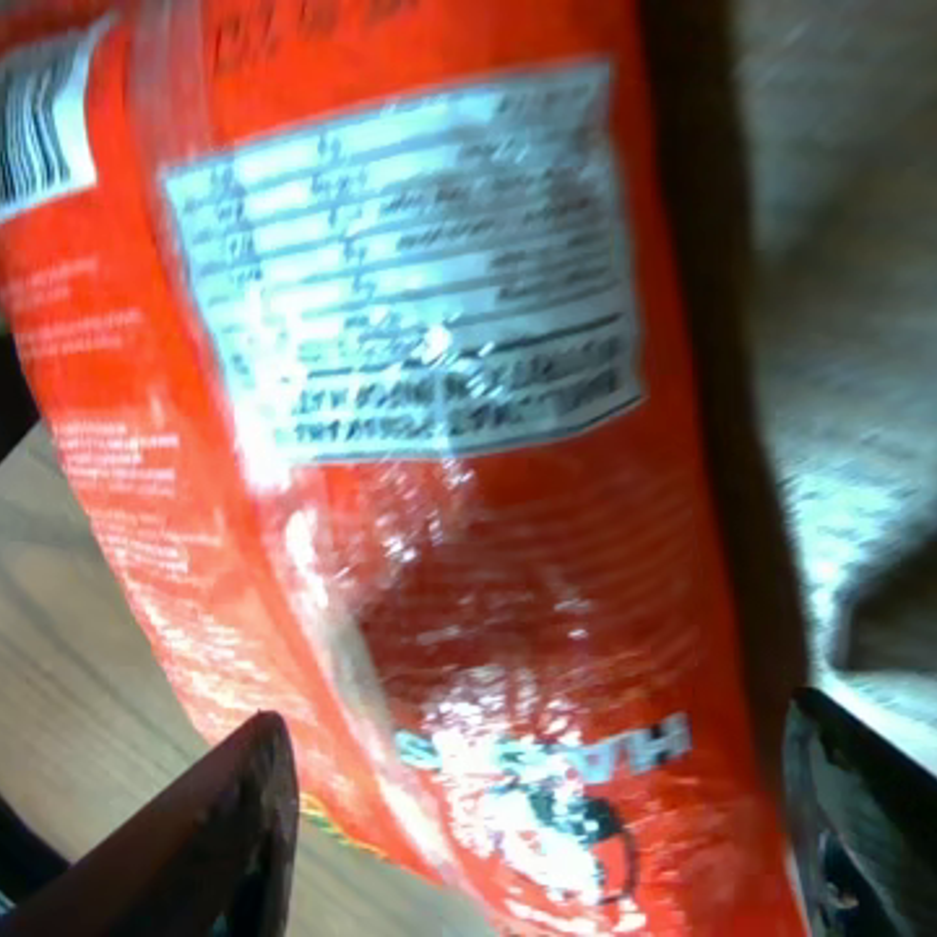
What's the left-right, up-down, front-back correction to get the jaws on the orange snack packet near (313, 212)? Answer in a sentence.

Getting the fingertips onto the orange snack packet near (313, 212) requires moving 1.7 cm to the left, 6.1 cm up and 0.3 cm forward.

